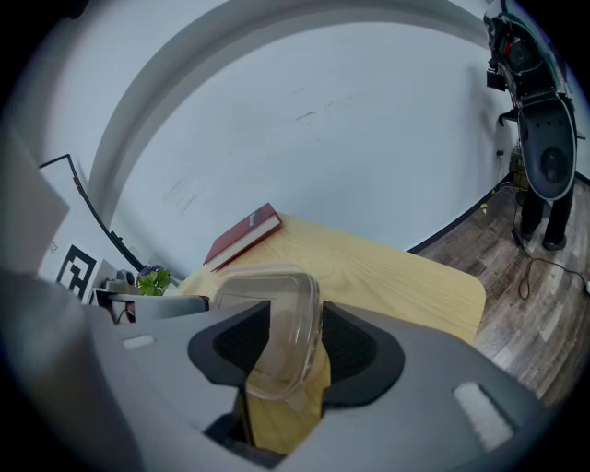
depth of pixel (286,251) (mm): 278
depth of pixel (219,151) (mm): 443
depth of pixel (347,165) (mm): 494
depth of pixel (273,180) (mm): 511
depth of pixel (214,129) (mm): 399
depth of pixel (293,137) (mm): 441
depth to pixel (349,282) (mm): 162
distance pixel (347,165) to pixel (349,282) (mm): 484
